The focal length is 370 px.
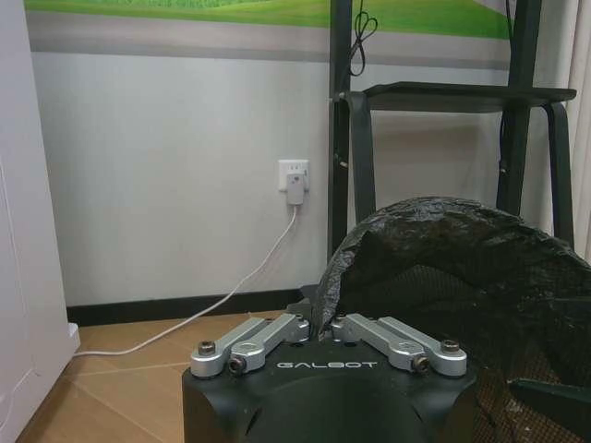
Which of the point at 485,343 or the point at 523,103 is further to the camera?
the point at 523,103

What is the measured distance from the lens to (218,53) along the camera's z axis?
0.892 metres

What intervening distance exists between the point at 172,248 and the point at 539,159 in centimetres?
105.3

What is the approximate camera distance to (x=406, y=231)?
0.220m

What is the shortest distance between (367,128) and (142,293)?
71.9cm

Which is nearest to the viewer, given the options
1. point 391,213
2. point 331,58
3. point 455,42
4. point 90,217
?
point 391,213

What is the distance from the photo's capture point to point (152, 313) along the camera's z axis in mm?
982

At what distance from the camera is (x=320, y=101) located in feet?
3.173

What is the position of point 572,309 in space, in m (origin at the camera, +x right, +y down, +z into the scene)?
(0.188, 0.055, 0.244)

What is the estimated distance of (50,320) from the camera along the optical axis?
0.638 meters

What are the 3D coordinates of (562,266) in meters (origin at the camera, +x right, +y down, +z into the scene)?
(0.179, 0.025, 0.240)

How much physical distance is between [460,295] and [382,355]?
0.492 feet

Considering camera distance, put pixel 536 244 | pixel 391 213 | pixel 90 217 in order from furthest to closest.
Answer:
pixel 90 217
pixel 536 244
pixel 391 213

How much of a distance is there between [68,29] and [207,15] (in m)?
0.313

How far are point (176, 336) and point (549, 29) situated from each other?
1.280 m

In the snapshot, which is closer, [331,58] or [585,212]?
[331,58]

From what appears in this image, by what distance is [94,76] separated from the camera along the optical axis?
848 millimetres

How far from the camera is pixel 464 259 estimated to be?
25.1 cm

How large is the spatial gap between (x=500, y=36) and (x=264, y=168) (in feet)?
2.568

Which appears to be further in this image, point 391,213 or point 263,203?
point 263,203

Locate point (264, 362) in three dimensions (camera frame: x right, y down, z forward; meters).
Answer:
(-0.012, 0.051, 0.139)

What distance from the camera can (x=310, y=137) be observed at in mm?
982

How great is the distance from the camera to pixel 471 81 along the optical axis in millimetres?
1042
